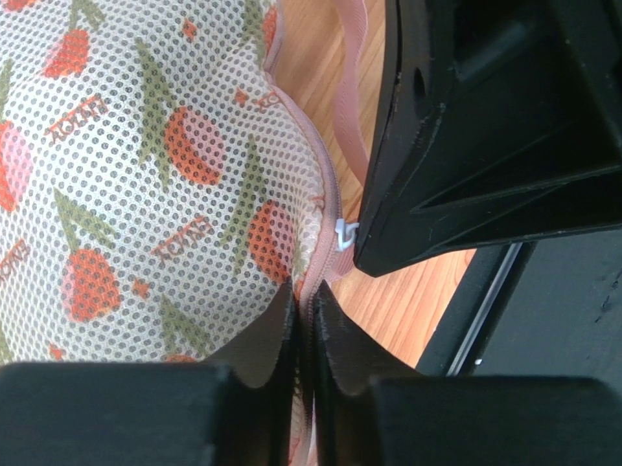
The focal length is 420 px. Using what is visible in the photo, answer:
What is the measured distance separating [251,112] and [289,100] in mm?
16

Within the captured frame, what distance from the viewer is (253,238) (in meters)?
0.153

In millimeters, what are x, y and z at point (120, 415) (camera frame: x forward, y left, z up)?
(31, 14, -14)

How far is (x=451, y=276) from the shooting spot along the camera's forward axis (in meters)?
0.219

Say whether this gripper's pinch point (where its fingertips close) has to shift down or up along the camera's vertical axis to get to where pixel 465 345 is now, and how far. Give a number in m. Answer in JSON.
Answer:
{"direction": "down", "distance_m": 0.039}

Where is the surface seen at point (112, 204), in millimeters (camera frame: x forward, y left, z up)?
(139, 66, 10)

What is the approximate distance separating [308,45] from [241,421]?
0.692ft

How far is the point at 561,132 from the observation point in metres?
0.093

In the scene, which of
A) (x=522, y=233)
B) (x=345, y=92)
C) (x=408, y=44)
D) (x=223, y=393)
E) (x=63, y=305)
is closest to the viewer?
(x=223, y=393)

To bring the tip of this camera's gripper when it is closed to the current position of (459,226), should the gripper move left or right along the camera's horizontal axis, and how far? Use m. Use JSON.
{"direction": "right", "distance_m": 0.045}

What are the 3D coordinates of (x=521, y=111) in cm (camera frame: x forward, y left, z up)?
(8.8, -4.4, 2.5)

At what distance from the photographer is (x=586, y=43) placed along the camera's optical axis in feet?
0.201

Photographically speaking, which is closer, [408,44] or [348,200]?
[408,44]

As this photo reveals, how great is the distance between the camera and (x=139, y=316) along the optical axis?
0.138 meters

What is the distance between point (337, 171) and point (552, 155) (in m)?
0.127

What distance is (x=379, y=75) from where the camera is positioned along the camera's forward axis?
0.722ft

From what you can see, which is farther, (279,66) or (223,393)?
(279,66)

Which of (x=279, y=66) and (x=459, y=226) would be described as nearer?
(x=459, y=226)

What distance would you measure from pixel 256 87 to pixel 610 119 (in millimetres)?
118

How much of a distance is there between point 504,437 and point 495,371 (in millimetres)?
212

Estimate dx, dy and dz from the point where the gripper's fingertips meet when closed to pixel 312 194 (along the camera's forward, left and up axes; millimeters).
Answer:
(-10, -3, 33)

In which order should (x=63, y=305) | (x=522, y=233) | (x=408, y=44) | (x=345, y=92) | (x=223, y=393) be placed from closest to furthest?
(x=223, y=393) → (x=408, y=44) → (x=522, y=233) → (x=63, y=305) → (x=345, y=92)

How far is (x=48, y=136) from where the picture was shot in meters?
0.138

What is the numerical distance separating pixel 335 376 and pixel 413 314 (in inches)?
6.06

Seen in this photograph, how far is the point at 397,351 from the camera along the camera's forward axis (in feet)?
0.700

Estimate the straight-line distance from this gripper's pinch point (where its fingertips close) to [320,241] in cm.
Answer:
2.5

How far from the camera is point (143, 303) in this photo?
139 millimetres
